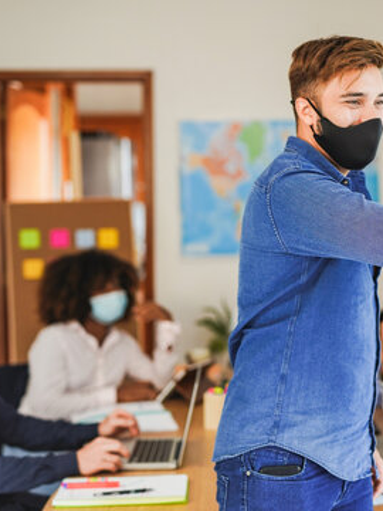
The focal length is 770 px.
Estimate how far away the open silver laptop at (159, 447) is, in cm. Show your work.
Edges: (196, 365), (173, 469)
Real size across the view: about 30.8 cm
Apparent size = sqrt((196 - 173)^2 + (469 - 365)^2) = 107 px
Distance from the camera = focal length * real size / apparent size = 770 * 30.8 / 107 = 221.6 cm
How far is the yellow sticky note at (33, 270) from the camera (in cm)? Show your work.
Edges: (21, 264), (46, 264)
Real size across the view: about 14.6 cm
Apparent size = 46 - 21 = 25 px
Distance from the camera = focal length * real size / apparent size = 770 * 14.6 / 25 = 449.7 cm
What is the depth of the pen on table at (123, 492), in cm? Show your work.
Edges: (100, 494), (153, 489)
Real size across the view: about 13.3 cm
Apparent size = sqrt((153 - 100)^2 + (494 - 489)^2) = 53 px
Distance from the camera = focal length * real size / apparent size = 770 * 13.3 / 53 = 193.2 cm
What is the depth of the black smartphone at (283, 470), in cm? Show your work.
Edges: (258, 472), (302, 469)
Real size across the view: about 7.5 cm
Apparent size = sqrt((302 - 258)^2 + (472 - 469)^2) = 44 px
Distance from the camera = focal length * real size / apparent size = 770 * 7.5 / 44 = 131.2 cm
